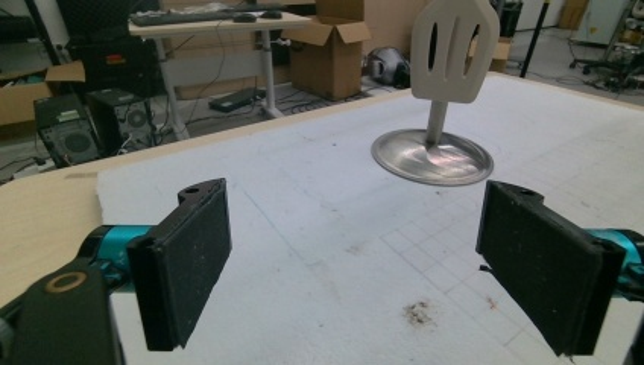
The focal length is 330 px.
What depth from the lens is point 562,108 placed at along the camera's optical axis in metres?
0.569

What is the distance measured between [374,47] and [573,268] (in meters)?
3.112

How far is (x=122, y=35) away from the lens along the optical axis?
2.151 meters

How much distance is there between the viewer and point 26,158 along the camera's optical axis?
1.643m

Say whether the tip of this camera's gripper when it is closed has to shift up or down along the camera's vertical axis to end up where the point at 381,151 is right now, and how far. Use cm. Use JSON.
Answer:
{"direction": "up", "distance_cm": 4.7}

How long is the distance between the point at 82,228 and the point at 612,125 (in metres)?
0.712

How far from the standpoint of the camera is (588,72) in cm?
304.5

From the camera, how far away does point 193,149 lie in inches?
16.81

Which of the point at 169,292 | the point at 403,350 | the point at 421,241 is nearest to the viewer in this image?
the point at 169,292

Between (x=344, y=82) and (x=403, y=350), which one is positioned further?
(x=344, y=82)

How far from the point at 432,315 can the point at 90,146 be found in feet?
5.255

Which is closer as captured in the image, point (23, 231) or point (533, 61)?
point (23, 231)

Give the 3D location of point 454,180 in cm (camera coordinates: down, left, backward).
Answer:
(-0.2, -14.7, -36.6)

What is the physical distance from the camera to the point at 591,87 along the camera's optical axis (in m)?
2.684

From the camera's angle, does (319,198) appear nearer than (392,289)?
No

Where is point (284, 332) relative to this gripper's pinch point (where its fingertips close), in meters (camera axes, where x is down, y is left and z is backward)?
(0.090, 0.034, -0.100)

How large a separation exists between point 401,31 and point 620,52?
2.070 m

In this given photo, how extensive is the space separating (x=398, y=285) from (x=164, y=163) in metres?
0.307

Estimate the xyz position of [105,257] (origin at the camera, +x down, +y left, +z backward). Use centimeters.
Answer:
(1.7, 4.9, -7.4)

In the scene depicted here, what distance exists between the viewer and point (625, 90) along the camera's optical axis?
264.4 centimetres

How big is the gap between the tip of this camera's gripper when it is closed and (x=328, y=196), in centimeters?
22.9

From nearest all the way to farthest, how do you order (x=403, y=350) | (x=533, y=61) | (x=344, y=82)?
(x=403, y=350) < (x=344, y=82) < (x=533, y=61)

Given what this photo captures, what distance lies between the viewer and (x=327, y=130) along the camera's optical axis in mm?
486

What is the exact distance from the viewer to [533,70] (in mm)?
3123

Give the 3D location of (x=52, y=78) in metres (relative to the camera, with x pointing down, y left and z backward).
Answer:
(-0.623, 1.617, -1.958)

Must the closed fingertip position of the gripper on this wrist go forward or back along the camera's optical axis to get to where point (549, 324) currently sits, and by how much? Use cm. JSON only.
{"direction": "back", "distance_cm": 4.4}

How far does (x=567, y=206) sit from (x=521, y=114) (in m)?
0.262
